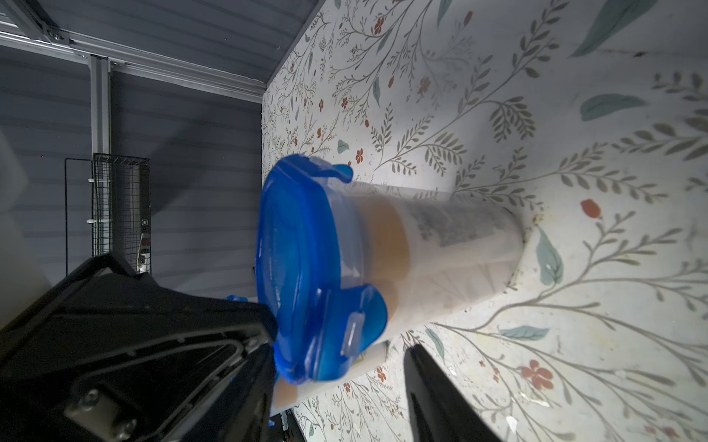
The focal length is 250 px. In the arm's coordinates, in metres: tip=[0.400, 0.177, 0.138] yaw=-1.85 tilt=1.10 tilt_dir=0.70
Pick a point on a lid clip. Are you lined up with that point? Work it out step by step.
Lid clip: pixel (360, 318)
Where the gripper would land if lowered vertically: (516, 307)
Offset right in the image ≈ 0.013 m, after correcting for the viewing angle (in raw pixels, the point is left of the landing spot)
Offset up in the image ≈ 0.017 m, after correcting for the viewing angle (in raw pixels, the point is below the landing spot)
Image right, in the arm's axes = (cos(yaw), sin(yaw)) = (cos(-1.85), sin(-1.85)) = (-0.276, -0.961)
Image up, in the arm's axes = (-sin(yaw), cos(yaw)) = (0.961, -0.276)
Move = offset right × image right + offset up × image up = 0.013 × (-0.276, -0.961) + 0.017 × (0.961, -0.276) = (0.013, -0.017) m
Goal = tip + move = (0.400, 0.177) + (0.013, -0.017) = (0.413, 0.160) m
Length of the move = √(0.013² + (-0.017)²) = 0.021 m
Lined up (within 0.02 m)? 0.021 ≥ 0.02, so no
